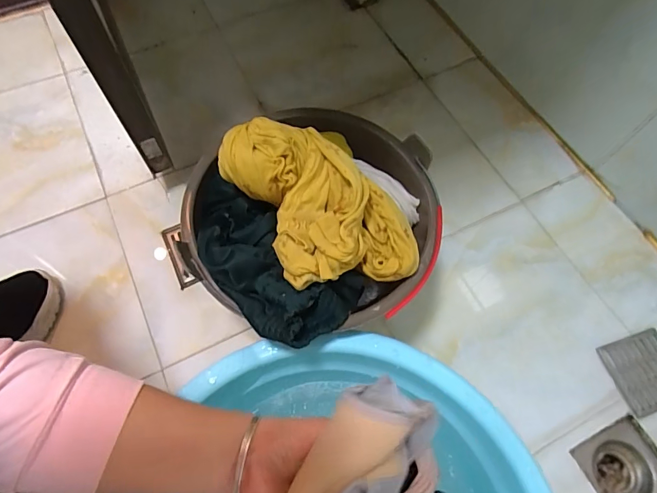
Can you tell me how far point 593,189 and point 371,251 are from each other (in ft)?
1.44

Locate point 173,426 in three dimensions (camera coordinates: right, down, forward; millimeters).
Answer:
(-109, 126, 283)

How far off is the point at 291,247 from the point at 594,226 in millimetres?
493

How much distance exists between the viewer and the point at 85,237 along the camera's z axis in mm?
601

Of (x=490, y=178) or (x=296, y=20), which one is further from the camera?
(x=296, y=20)

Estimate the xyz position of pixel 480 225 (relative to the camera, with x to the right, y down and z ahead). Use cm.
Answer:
(23.0, -3.2, 63.0)

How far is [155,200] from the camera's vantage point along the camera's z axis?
2.069ft

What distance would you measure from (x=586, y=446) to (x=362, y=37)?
727 millimetres

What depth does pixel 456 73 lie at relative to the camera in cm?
73.0

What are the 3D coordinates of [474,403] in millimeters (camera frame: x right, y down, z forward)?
(137, 148, 391)

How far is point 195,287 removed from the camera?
58.5 cm

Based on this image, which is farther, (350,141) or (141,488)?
(350,141)

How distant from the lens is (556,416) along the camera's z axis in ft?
1.74

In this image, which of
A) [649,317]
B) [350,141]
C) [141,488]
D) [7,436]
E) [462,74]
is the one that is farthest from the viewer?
[462,74]

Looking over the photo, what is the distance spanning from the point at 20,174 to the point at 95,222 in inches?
6.35

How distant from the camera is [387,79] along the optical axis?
73.7cm

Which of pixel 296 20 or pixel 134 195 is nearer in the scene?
pixel 134 195

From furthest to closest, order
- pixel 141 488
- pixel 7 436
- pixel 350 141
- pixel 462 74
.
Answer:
pixel 462 74, pixel 350 141, pixel 141 488, pixel 7 436

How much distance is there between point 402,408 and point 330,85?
0.64 meters

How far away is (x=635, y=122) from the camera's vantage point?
573 millimetres

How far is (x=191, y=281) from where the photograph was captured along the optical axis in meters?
0.58

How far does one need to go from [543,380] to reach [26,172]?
82.6cm

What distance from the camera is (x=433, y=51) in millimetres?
727
